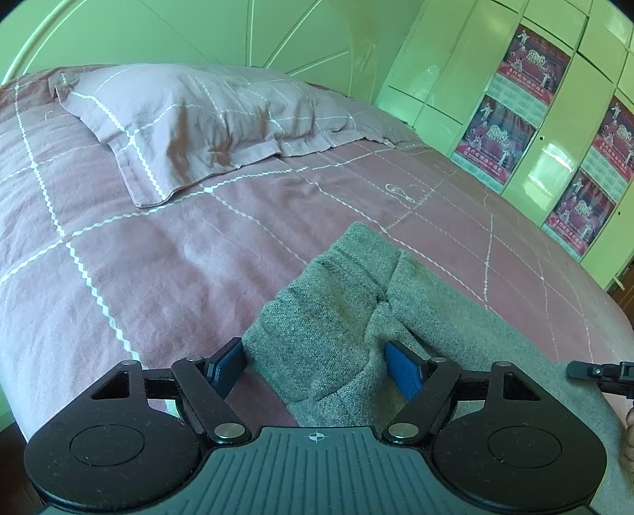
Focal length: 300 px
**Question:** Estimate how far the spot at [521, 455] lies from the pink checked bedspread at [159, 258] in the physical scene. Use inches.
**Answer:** Approximately 7.9 inches.

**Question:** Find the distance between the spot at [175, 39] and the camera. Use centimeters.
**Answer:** I'd say 45.0 centimeters.

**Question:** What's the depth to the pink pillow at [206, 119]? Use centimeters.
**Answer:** I'd say 28.4 centimeters.

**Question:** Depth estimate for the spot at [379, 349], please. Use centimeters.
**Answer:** It's 13.0 centimeters away.

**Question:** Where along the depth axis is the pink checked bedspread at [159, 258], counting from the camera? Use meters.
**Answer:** Approximately 0.174 meters.

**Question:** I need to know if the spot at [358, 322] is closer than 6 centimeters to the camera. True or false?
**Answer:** false

